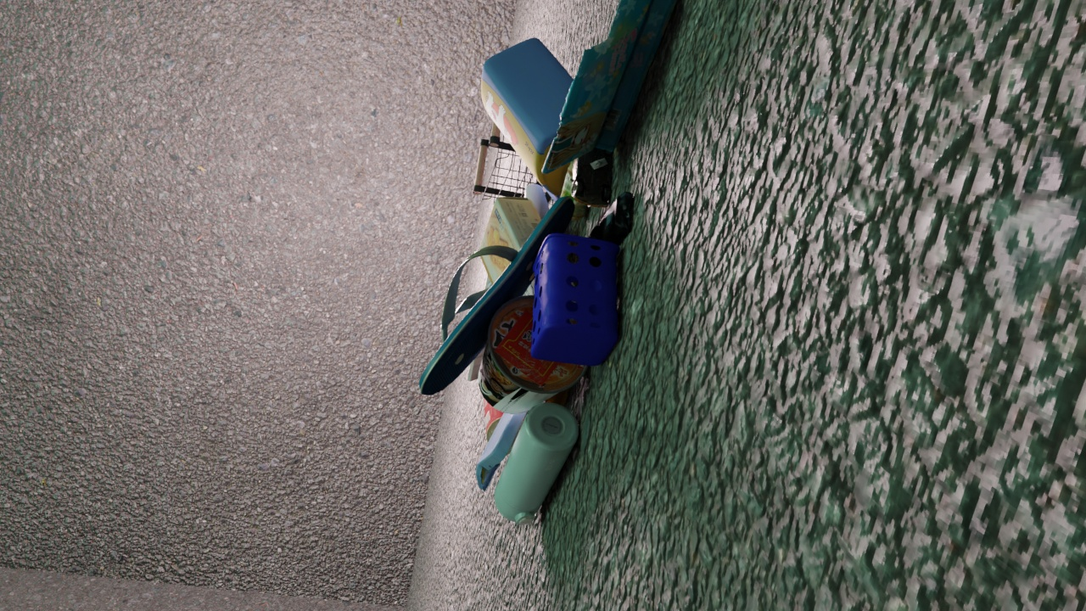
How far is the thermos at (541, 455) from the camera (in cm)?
96.5
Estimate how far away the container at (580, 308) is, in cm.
83.8
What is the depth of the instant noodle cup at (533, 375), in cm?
93.9
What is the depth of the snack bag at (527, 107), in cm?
112.3
